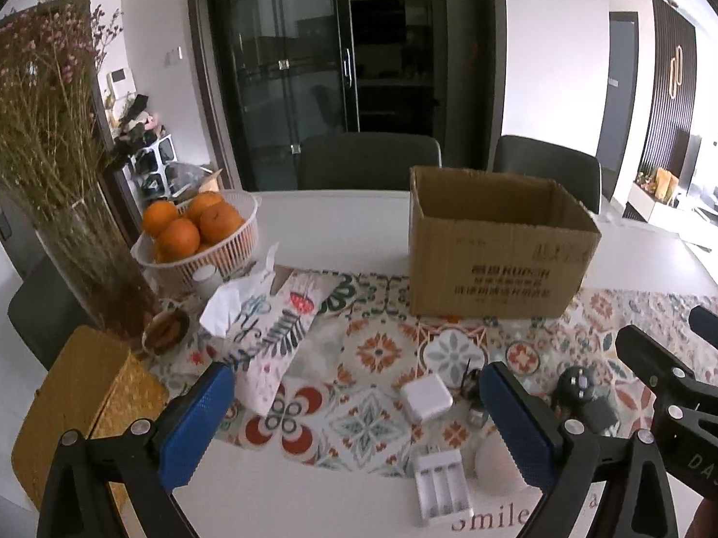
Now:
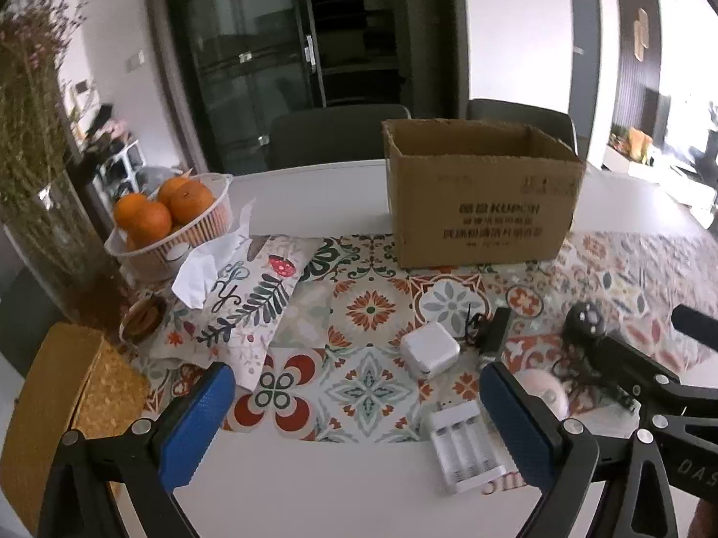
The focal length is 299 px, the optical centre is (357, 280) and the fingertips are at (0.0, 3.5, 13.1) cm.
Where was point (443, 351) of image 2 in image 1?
[437, 402]
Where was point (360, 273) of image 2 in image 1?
[374, 314]
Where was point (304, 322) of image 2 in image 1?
[317, 356]
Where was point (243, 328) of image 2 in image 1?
[261, 360]
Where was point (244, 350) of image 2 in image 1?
[260, 379]
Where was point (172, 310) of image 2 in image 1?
[196, 332]
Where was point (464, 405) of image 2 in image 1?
[448, 452]
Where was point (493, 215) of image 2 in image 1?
[504, 277]
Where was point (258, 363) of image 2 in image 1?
[271, 391]
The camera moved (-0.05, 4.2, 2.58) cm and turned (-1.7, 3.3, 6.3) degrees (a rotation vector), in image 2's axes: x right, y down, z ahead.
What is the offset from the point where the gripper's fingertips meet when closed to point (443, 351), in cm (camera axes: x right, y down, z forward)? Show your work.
Same point in image 1: (437, 402)
Lens distortion: too large to triangulate
Depth by eye ≈ 25.7 cm
Right of the camera ≈ 7.8 cm
Down from the camera ≈ 6.4 cm
Offset = (right, down, depth) − fingertips = (7.8, 6.4, 25.7) − (0.0, 3.5, 13.1) = (7.8, 2.9, 12.6) cm
Between the fingers? no
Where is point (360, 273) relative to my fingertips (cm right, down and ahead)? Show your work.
Same point in image 1: (374, 314)
Lens distortion: small
Without the rotation = (374, 314) rotated by (1.7, -3.3, -6.3) degrees = (360, 304)
Disparity in y = 304 − 273 = 31 px
Pixels from centre = 304 − 280 = 24 px
Depth = (focal length × move down − pixels from centre × move ahead) ÷ disparity = (299 × 4.2 − 24 × 2.58) ÷ 31 = (1255.8 − 61.92) ÷ 31 = 1193.88 ÷ 31 = 38.5 cm
Right of the camera = (x − centre x) × depth ÷ focal length = (360 − 357) × 38.5 ÷ 299 = 0.4 cm
Down from the camera = (y − centre y) × depth ÷ focal length = (273 − 280) × 38.5 ÷ 299 = -0.9 cm
Offset = (right, down, depth) − fingertips = (0.4, -0.9, 38.5) − (0.0, 3.5, 13.1) = (0.4, -4.4, 25.4) cm
Between the fingers? no
